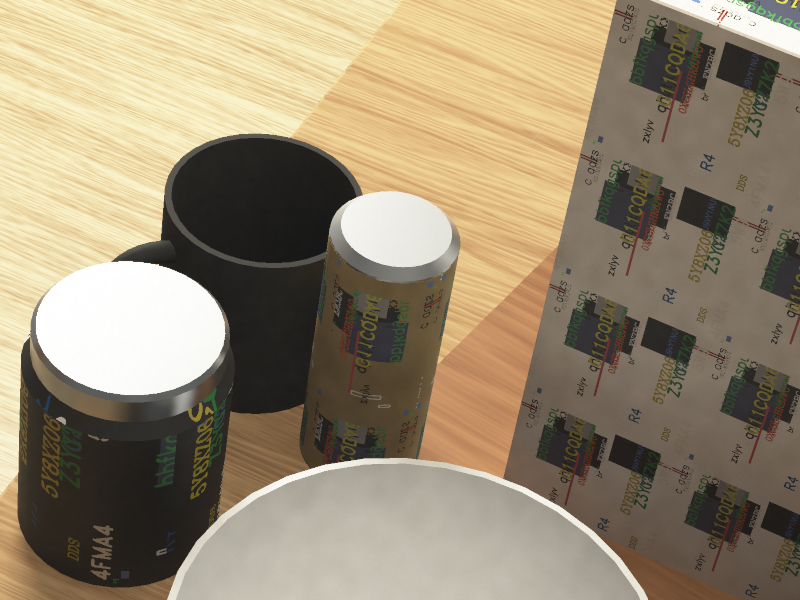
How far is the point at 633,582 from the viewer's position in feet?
2.984

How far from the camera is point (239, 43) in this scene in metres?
2.263

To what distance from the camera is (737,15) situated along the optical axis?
33.22 inches

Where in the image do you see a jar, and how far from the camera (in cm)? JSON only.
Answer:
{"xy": [123, 422], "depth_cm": 90.4}

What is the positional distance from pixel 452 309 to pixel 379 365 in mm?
155

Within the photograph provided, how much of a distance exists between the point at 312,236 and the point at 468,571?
7.74 inches

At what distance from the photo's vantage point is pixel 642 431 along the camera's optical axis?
97.6 cm

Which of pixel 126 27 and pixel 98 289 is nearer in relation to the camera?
pixel 98 289

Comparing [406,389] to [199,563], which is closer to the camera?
[199,563]

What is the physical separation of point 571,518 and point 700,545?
0.312 feet

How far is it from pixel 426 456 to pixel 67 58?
1246 millimetres

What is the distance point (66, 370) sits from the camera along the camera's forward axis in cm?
89.9

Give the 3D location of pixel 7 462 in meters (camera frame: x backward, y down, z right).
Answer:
(-1.849, 0.127, -0.306)

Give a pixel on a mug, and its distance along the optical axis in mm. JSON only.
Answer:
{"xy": [262, 223], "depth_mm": 1085}

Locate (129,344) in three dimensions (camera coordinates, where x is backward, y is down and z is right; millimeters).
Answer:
(-913, 17, -104)

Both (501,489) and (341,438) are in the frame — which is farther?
(341,438)

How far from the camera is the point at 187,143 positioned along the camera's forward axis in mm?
2149

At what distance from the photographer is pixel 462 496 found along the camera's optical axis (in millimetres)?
946

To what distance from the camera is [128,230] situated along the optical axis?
205.6 cm
